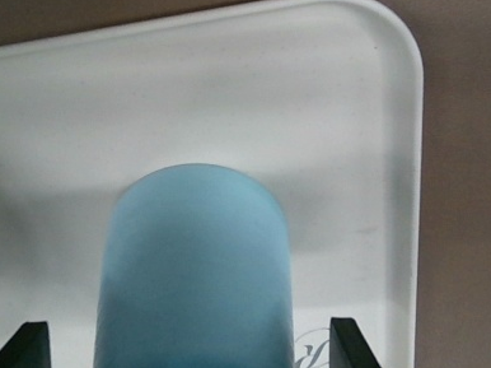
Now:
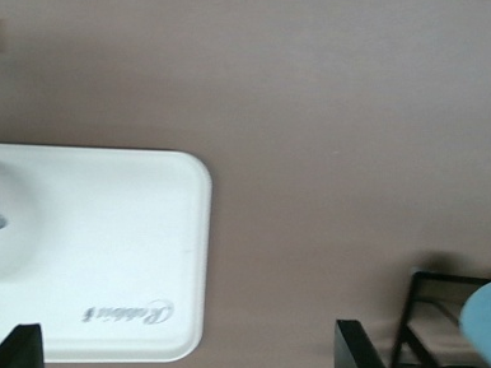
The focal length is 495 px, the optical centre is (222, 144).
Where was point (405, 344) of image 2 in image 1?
out of view
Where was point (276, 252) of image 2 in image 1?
out of view
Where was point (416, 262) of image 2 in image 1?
out of view
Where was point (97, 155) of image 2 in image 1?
[105, 52]
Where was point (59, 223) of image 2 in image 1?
[64, 228]
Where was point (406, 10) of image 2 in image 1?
out of view
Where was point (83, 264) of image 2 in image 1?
hidden
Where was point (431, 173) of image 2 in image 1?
out of view
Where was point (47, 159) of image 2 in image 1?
out of view
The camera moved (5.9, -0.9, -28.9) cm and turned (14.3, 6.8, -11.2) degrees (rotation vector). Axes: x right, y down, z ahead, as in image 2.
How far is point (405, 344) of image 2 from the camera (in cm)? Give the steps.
Match in image 1: out of view, so can't triangulate
Depth by eye ≈ 52.5 cm
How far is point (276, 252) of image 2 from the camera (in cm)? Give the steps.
Match in image 1: out of view, so can't triangulate
Depth by eye ≈ 49.6 cm
